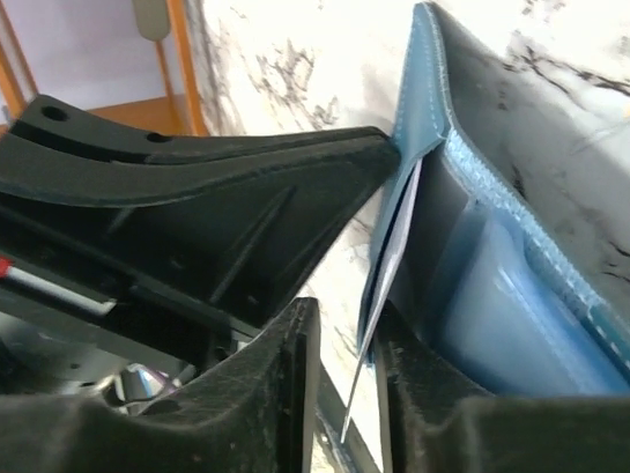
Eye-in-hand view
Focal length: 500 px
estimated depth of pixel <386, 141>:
166 mm.
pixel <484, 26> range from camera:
117 mm.
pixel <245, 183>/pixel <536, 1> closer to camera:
Pixel <536, 1>.
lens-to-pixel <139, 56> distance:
625 mm.
